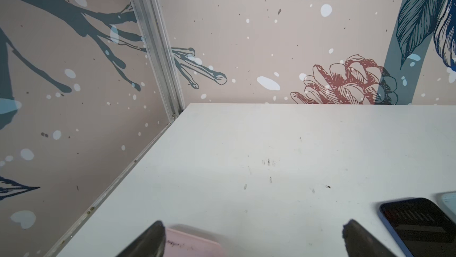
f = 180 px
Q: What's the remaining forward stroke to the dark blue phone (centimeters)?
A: 4.6cm
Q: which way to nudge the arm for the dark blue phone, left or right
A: Right
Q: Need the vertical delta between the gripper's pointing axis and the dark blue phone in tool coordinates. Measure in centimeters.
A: 10.5cm down
